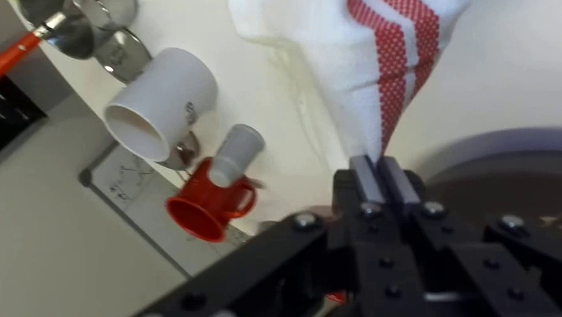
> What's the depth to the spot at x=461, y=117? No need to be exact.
397 mm
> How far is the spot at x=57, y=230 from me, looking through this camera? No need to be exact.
1493 mm
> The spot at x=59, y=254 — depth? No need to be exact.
1501 mm
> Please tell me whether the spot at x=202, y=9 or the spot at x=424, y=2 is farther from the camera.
the spot at x=202, y=9
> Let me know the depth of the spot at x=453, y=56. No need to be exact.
356 mm
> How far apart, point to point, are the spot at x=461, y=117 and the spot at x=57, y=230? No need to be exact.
1426 mm
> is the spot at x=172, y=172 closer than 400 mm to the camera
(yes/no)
no
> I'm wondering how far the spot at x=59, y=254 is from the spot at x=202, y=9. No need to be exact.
1317 mm
